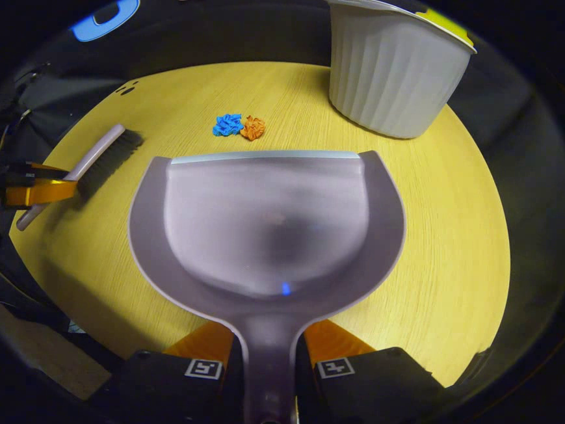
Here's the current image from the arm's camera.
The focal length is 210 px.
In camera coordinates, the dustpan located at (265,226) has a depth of 0.178m.
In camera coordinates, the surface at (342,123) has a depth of 0.295m.
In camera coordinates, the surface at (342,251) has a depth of 0.168m.
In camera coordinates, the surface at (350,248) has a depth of 0.168m.
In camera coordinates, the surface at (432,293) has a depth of 0.176m.
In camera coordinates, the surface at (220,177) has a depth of 0.183m.
